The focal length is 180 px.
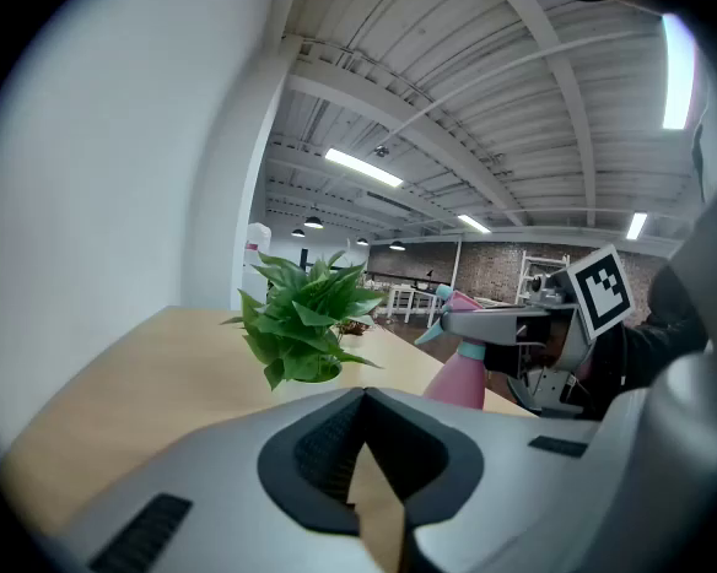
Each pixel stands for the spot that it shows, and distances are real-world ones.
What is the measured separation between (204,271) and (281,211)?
146.55 inches

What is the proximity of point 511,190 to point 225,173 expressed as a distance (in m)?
3.931

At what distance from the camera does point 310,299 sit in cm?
20.7

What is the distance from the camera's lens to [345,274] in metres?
0.217

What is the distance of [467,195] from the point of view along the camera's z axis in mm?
3103

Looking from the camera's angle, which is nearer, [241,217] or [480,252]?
[241,217]

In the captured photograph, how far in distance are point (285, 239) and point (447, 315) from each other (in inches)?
181.76

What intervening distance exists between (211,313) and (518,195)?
4.354 m

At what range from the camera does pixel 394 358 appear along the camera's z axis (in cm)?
56.8

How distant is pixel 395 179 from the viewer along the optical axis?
7.348 ft

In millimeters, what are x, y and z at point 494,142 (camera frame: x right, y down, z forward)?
(1616, -1773, 1612)

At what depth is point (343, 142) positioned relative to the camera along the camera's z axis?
2.283m

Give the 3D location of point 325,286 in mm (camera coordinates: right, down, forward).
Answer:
(-38, 0, 212)

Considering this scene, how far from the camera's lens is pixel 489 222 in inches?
148.08

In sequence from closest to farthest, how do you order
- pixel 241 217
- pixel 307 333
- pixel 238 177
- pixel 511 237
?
pixel 307 333, pixel 238 177, pixel 241 217, pixel 511 237

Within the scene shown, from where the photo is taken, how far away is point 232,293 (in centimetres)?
100.8

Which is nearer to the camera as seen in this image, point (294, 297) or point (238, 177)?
point (294, 297)
